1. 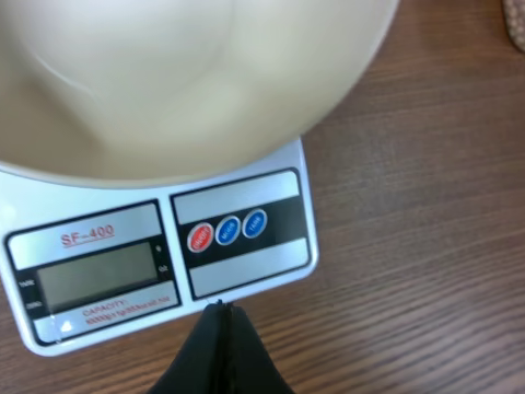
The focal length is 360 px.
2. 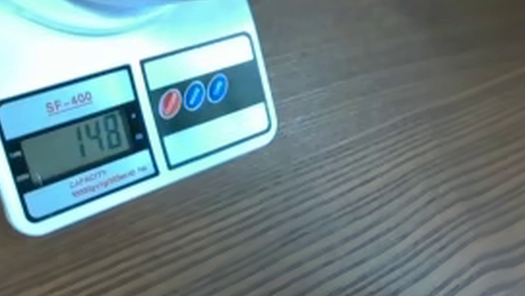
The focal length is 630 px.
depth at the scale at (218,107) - 0.32 meters
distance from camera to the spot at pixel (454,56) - 0.46 meters
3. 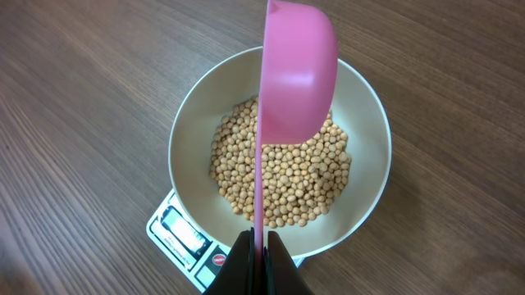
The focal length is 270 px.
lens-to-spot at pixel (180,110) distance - 0.22 meters
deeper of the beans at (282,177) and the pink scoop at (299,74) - The beans
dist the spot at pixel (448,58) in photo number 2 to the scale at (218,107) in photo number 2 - 0.21 meters
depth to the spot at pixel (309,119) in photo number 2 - 0.38 meters
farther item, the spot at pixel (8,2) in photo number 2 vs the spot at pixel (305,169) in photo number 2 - The spot at pixel (305,169) in photo number 2
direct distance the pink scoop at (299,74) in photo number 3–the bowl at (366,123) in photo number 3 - 0.13 meters
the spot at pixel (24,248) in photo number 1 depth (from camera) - 0.14 meters
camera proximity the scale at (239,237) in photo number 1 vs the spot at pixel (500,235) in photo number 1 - The scale at (239,237) in photo number 1
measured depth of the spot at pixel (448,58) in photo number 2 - 0.46 meters
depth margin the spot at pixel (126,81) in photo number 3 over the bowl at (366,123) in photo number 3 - 0.16 meters
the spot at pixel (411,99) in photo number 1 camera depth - 0.24 meters
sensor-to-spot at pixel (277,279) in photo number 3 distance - 0.06 meters
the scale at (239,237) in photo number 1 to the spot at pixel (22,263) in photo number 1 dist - 0.10 meters
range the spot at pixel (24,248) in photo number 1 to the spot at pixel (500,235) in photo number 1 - 0.29 meters
